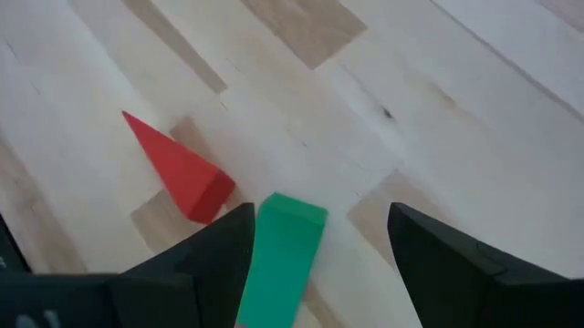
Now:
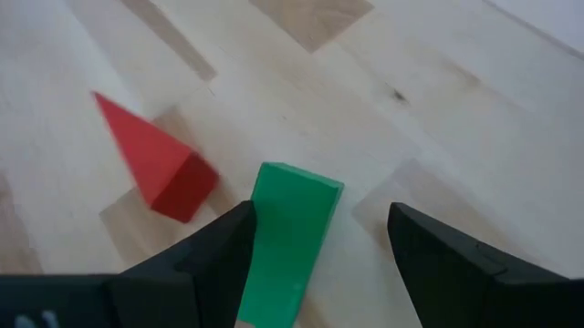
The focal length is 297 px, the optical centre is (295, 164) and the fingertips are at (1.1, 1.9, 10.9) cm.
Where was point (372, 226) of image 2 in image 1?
[363, 227]
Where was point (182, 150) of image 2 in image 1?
[209, 169]
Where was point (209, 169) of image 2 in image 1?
[228, 180]
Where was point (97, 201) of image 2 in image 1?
[126, 203]
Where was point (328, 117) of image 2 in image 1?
[327, 130]
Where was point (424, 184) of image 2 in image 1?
[405, 191]
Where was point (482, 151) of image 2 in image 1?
[451, 165]
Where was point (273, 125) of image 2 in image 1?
[279, 137]
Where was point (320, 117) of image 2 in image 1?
[320, 131]
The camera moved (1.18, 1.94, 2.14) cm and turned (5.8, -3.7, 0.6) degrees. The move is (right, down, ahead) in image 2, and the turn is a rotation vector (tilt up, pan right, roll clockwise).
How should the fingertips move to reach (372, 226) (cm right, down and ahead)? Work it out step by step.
In image 1: (363, 227)
Lens distortion: small
With the camera's turn undone = (363, 227) rotated by (-5.8, 3.7, -0.6) degrees = (387, 260)
Shift in y = 260 - 226 = 34 px
Pixels from centre = 260 - 164 = 96 px
Depth = (focal length × move down - pixels from centre × move ahead) / shift = (297 × 1.94 - 96 × 2.14) / 34 = (576.18 - 205.44) / 34 = 370.74 / 34 = 10.9 cm
Right of the camera = (x - centre x) × depth / focal length = (372 - 295) × 10.9 / 297 = 2.8 cm
Down from the camera = (y - centre y) × depth / focal length = (226 - 164) × 10.9 / 297 = 2.3 cm
From the fingertips = (right, down, depth) - fingertips = (2.8, 2.3, 10.9) - (1.1, 1.9, 10.9) = (1.7, 0.4, 0.0) cm
Would closing now pinch that exact spot? yes
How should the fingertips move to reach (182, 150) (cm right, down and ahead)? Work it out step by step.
In image 1: (209, 169)
Lens distortion: small
With the camera's turn undone = (209, 169) rotated by (-5.8, 3.7, -0.6) degrees = (229, 200)
Shift in y = 200 - 150 = 50 px
Pixels from centre = 200 - 164 = 36 px
Depth = (focal length × move down - pixels from centre × move ahead) / shift = (297 × 1.94 - 36 × 2.14) / 50 = (576.18 - 77.04) / 50 = 499.14 / 50 = 10.0 cm
Right of the camera = (x - centre x) × depth / focal length = (182 - 295) × 10.0 / 297 = -3.8 cm
Down from the camera = (y - centre y) × depth / focal length = (150 - 164) × 10.0 / 297 = -0.5 cm
From the fingertips = (right, down, depth) - fingertips = (-3.8, -0.5, 10.0) - (1.1, 1.9, 10.9) = (-4.9, -2.4, -0.9) cm
Would closing now pinch that exact spot? no
